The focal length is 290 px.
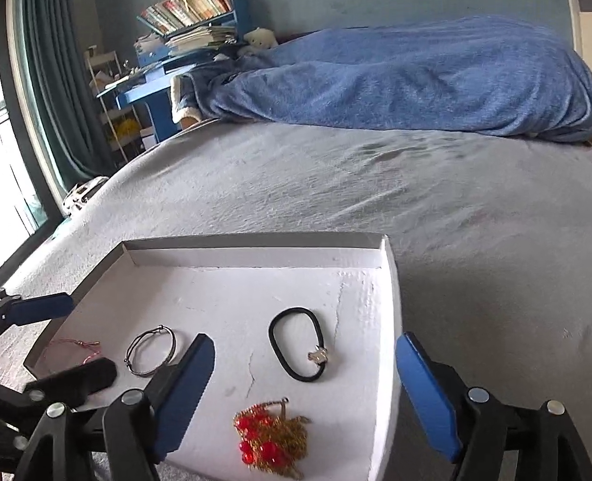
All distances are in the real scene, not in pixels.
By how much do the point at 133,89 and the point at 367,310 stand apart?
171.2 centimetres

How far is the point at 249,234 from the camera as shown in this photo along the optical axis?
252 millimetres

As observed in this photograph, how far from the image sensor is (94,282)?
256 mm

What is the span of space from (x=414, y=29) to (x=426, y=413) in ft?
3.681

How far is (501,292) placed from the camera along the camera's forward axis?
0.196m

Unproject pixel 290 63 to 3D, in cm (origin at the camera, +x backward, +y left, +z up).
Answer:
(-96.3, 2.6, 67.6)

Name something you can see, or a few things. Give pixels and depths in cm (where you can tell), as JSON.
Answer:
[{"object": "grey wire bangle", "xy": [151, 350]}, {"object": "blue blanket", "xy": [400, 81], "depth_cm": 66.1}, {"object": "small charm", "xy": [318, 356], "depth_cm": 17.4}, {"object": "pink cord bracelet", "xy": [76, 344]}, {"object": "white shallow tray", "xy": [381, 285]}]

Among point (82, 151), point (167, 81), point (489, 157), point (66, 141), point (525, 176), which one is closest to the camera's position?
point (525, 176)

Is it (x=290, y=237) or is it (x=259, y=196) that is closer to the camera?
(x=290, y=237)

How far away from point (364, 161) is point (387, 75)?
0.411m

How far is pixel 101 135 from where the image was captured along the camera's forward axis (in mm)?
1624

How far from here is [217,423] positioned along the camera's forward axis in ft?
0.486

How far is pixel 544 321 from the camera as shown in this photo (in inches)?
6.27

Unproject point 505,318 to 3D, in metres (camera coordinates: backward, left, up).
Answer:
(-0.174, -0.161, -0.056)

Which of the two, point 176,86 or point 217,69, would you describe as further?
point 217,69

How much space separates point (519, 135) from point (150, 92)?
5.338 ft

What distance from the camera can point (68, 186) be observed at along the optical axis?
1.453 m

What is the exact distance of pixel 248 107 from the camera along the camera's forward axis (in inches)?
32.97
